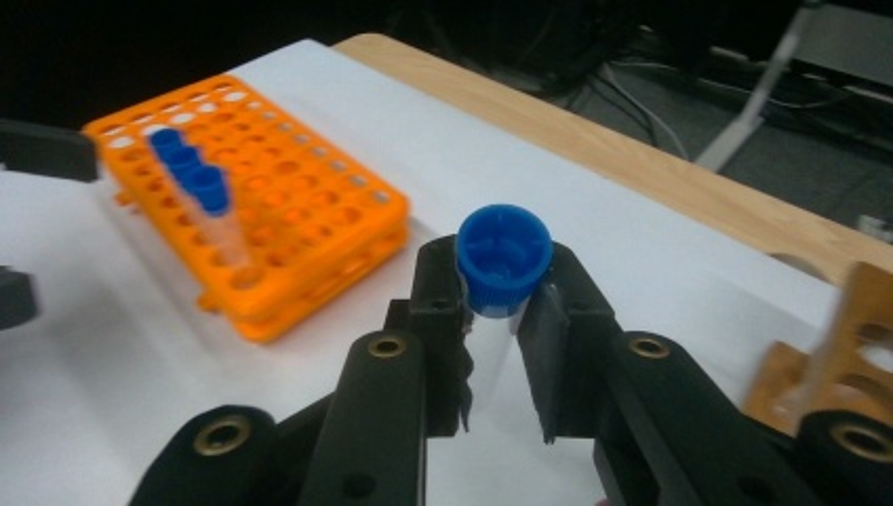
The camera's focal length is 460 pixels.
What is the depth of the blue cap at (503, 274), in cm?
9.0
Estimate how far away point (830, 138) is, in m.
1.468
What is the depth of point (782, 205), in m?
0.384
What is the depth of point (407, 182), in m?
0.374
